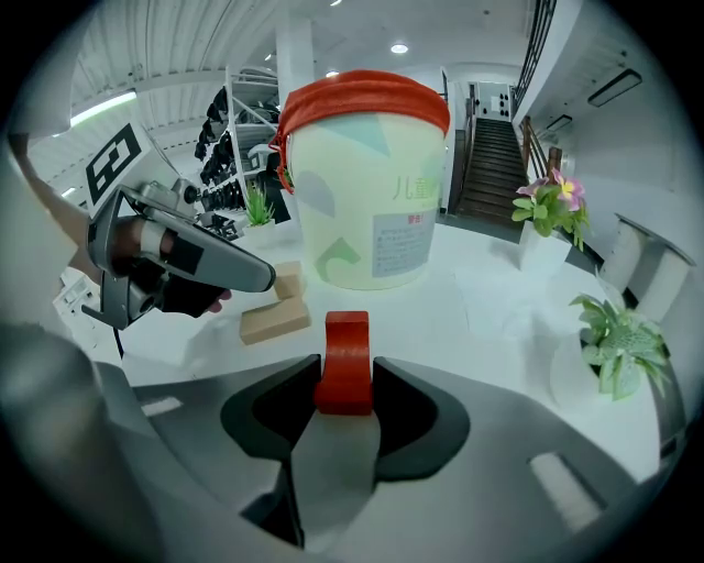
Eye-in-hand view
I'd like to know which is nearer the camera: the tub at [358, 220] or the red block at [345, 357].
The red block
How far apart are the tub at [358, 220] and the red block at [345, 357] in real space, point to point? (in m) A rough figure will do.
0.11 meters
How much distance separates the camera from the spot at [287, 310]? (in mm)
141 millimeters
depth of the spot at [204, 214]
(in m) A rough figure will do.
2.40 meters
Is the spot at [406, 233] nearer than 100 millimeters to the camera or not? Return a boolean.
False
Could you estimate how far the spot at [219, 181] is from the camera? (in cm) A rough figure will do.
153 centimeters
